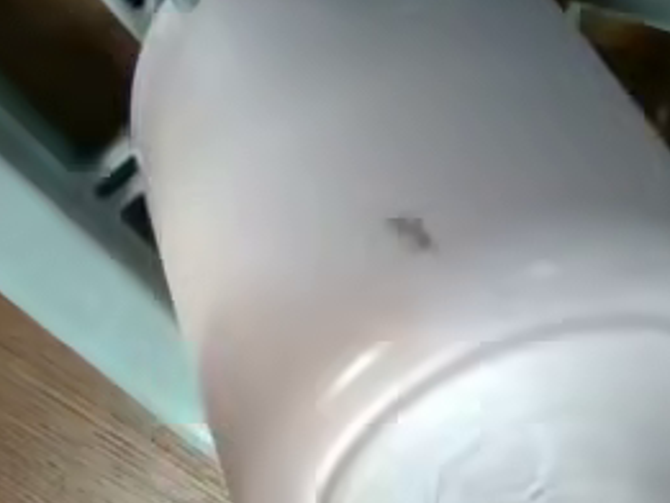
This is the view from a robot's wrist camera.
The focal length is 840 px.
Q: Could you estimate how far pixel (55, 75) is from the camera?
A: Around 157 millimeters.
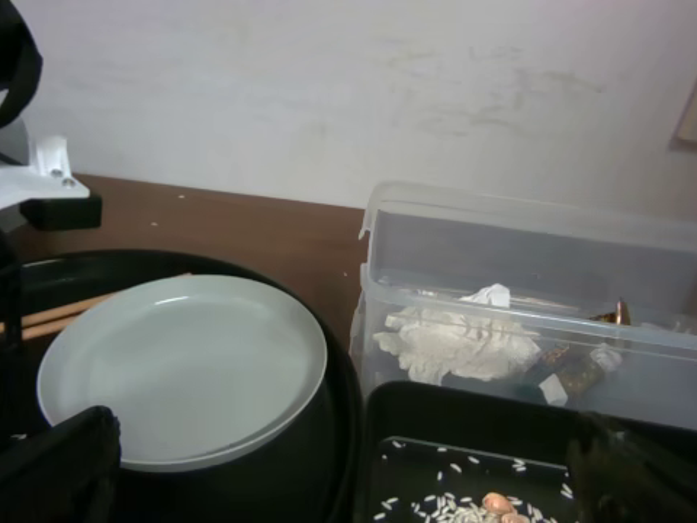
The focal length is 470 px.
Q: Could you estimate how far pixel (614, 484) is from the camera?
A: Around 80 millimeters.
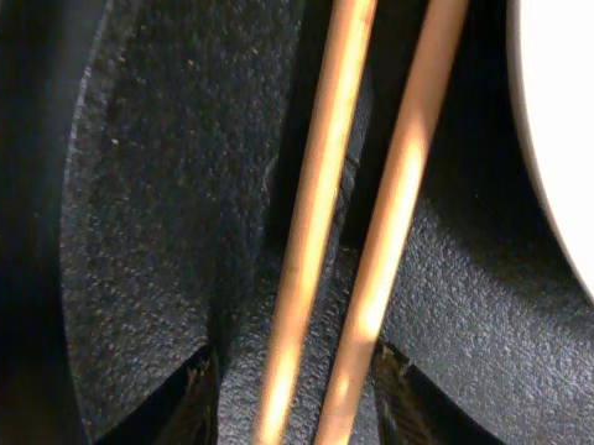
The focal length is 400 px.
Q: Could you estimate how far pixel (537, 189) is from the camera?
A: Around 68 millimeters.
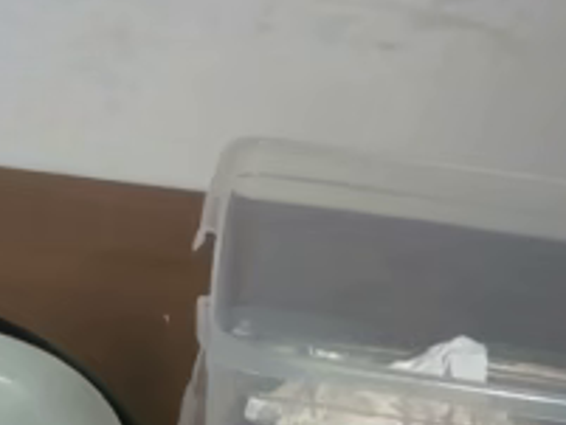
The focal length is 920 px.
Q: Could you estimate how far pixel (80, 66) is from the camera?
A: Around 589 millimeters.
